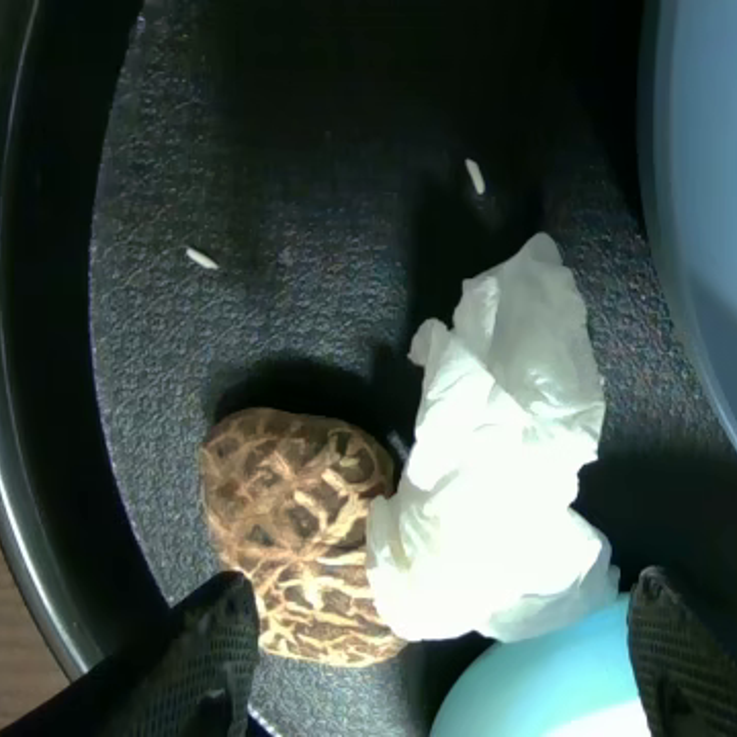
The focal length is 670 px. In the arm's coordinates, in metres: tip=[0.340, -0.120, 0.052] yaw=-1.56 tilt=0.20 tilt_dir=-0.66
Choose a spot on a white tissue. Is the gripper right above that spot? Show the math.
White tissue: at (488, 559)
Where the gripper would land: (424, 533)
Offset right in the picture ≈ 0.012 m
Offset up in the picture ≈ -0.007 m
Picture right, in the arm's axes = (cos(yaw), sin(yaw)) = (cos(-1.56), sin(-1.56)) = (0.011, -1.000)
Picture up, in the arm's axes = (-sin(yaw), cos(yaw)) = (1.000, 0.011)
Move = offset right × picture right + offset up × picture up = 0.012 × (0.011, -1.000) + (-0.007) × (1.000, 0.011) = (-0.007, -0.012) m
Target = tip + move = (0.340, -0.120) + (-0.007, -0.012) = (0.333, -0.132) m
Length of the move = √((-0.007)² + (-0.012)²) = 0.014 m
Lined up (within 0.02 m)? 0.014 < 0.02, so yes
